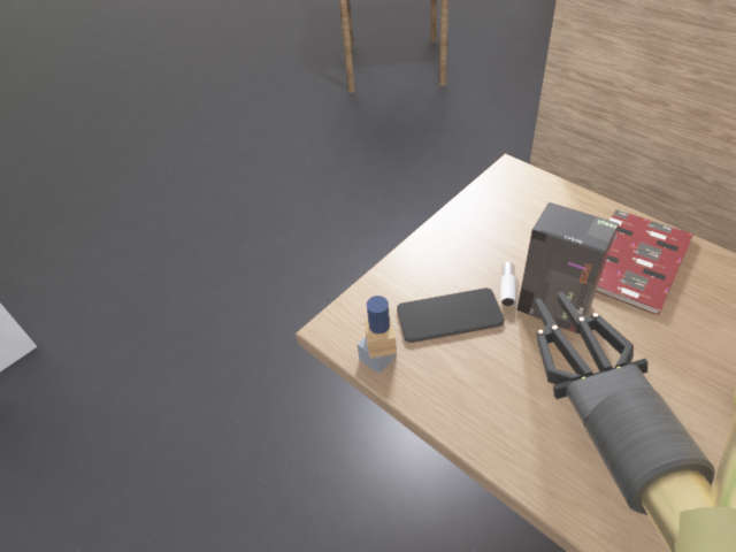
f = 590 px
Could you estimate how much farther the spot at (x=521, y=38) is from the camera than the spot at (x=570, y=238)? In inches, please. The depth gap between the spot at (x=570, y=238) and the farther spot at (x=521, y=38) is 76.3in.
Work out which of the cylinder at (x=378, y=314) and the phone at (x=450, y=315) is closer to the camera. In the comparison between the cylinder at (x=378, y=314) and the phone at (x=450, y=315), the closer to the camera is the cylinder.
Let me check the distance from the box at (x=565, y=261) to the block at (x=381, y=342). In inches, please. The distance separating the box at (x=565, y=261) and the block at (x=381, y=342) is roughly 10.0in.
